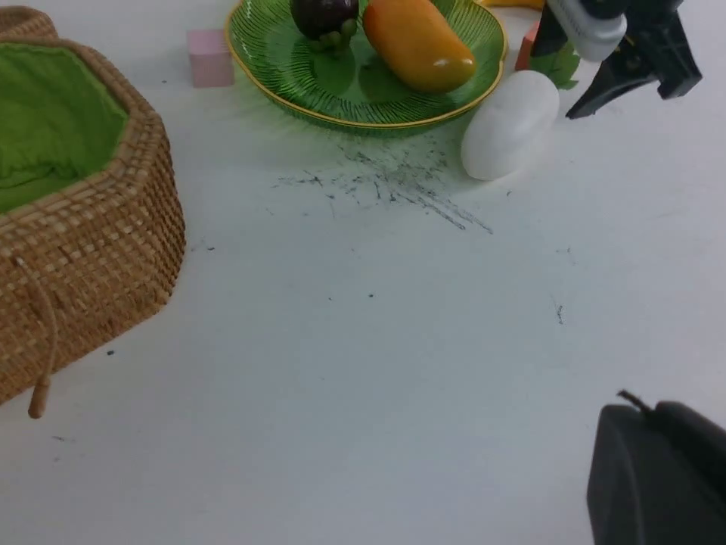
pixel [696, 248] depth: 56.7cm
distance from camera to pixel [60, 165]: 49.0cm
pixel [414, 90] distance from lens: 61.3cm
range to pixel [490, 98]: 56.9cm
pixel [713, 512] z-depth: 8.0cm
